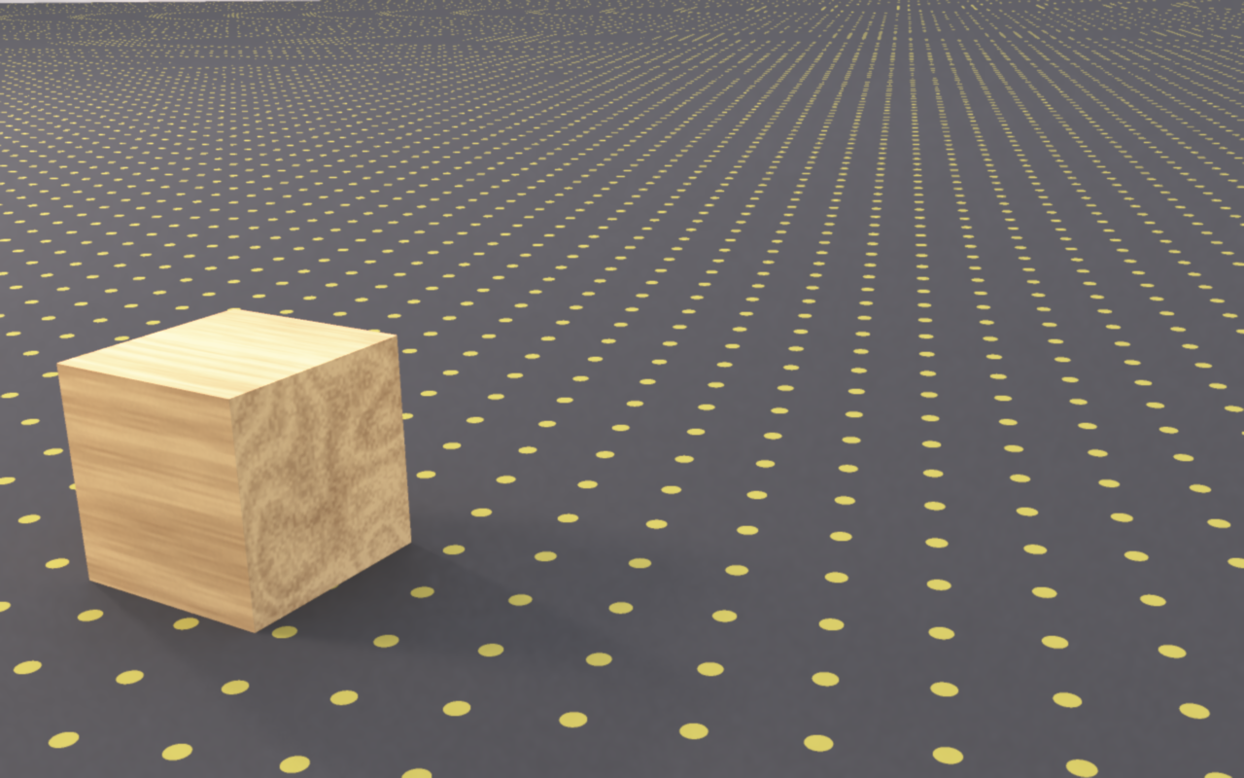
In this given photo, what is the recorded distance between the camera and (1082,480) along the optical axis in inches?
11.09

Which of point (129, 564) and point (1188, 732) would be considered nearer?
point (1188, 732)

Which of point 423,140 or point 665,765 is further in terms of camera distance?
point 423,140

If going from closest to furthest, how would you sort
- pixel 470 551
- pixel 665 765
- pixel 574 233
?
pixel 665 765 < pixel 470 551 < pixel 574 233

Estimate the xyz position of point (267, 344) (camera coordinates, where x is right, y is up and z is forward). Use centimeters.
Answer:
(-6.3, 0.8, 24.0)

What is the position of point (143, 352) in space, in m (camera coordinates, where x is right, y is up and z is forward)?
(-0.084, 0.006, 0.237)

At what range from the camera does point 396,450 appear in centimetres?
25.0

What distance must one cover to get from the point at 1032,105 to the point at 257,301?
2.113 ft

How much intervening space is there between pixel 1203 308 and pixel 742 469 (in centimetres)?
19.7

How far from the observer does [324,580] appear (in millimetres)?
237

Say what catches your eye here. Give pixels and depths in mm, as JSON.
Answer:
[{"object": "cube", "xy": [238, 462], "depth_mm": 215}]

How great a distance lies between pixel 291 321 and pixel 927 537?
0.127 metres

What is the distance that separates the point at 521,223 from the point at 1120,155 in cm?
33.9

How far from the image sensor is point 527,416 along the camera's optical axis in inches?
12.81

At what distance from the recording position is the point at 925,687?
8.07 inches

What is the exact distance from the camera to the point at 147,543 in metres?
0.232

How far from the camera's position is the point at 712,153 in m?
0.731

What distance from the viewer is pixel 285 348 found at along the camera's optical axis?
0.238m
